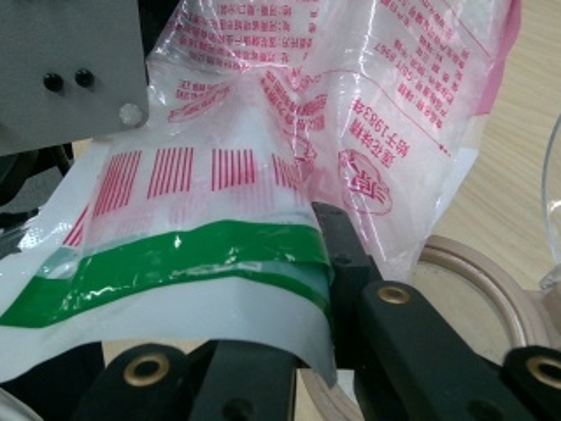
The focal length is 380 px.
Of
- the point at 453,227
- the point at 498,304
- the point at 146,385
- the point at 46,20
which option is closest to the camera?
the point at 146,385

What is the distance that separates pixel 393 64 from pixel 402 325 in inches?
3.83

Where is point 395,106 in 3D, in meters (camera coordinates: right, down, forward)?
(0.038, -0.035, 0.127)

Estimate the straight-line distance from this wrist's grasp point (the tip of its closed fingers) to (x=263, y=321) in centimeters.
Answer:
5.0

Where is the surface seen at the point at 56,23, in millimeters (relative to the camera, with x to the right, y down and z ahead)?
(-47, -40, 79)

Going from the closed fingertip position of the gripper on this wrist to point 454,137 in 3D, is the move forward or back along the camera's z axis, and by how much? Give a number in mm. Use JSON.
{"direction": "forward", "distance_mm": 21}

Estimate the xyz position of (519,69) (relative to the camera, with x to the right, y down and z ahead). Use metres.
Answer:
(0.208, -0.123, 0.331)

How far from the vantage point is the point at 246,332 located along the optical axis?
6.3 cm

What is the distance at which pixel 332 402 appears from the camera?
9.8cm

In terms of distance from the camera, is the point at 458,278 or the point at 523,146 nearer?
the point at 458,278

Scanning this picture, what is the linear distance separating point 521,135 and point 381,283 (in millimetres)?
271

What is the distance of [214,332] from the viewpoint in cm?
6.2

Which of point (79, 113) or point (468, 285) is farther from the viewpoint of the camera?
point (468, 285)

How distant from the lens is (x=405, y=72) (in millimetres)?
131

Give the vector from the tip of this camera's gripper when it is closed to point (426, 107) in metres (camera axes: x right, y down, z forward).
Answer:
(0.043, -0.044, 0.020)

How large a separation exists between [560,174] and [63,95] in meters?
0.139

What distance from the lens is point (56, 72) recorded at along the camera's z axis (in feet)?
0.280

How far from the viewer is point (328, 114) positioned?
114 mm

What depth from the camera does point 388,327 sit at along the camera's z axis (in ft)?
0.212

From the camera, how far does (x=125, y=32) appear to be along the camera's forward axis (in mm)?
86

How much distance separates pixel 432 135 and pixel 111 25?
104 millimetres

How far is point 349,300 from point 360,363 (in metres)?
0.013

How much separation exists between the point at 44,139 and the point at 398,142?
0.097 meters

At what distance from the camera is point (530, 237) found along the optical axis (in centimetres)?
23.5

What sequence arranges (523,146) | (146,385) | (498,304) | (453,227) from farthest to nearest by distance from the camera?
(523,146) → (453,227) → (498,304) → (146,385)

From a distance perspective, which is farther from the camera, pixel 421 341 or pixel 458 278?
pixel 458 278

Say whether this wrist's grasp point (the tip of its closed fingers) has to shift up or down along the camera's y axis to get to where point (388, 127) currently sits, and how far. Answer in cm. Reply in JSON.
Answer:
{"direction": "up", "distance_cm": 3.4}
